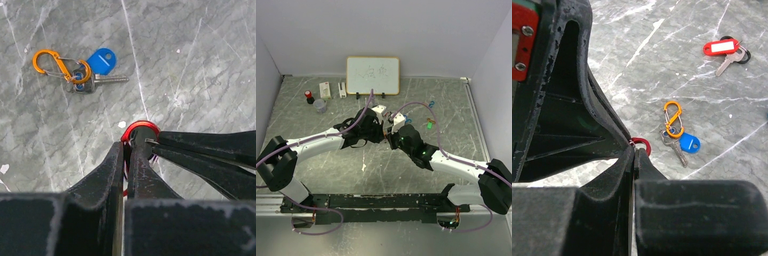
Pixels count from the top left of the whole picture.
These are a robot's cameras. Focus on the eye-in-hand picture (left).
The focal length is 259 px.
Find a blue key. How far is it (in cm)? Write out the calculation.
Pixel: (103, 63)
Edges: (92, 70), (113, 52)
Apparent size = sqrt((113 - 92)**2 + (70 - 52)**2) = 28 px
True size ~ 2.7 cm
Distance from the camera = focal length * true size / apparent size = 259 * 2.7 / 28 = 25.0 cm
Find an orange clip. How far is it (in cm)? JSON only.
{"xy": [49, 63], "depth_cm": 23.3}
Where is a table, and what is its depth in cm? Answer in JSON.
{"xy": [247, 39], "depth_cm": 29.9}
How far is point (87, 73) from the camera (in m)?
0.236
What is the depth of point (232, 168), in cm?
10.0
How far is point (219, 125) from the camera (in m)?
0.291
